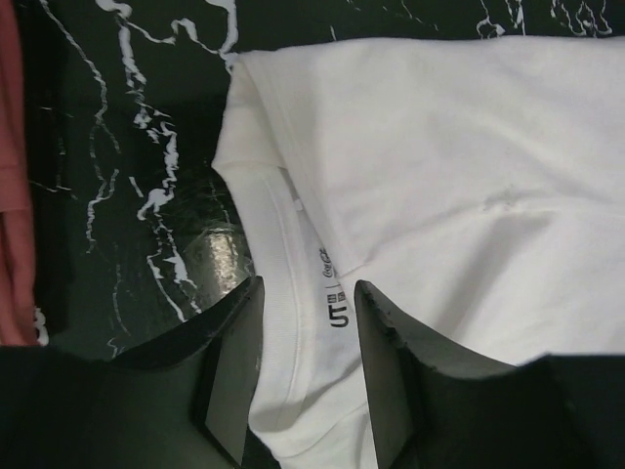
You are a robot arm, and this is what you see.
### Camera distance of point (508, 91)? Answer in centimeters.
About 18.9 centimeters

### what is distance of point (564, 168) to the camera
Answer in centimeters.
About 20.1 centimeters

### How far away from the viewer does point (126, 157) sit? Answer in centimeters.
About 19.4 centimeters

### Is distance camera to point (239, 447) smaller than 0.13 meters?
Yes

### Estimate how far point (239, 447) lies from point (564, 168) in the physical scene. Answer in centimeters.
About 20.6 centimeters

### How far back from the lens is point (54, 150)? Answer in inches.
About 7.5 inches

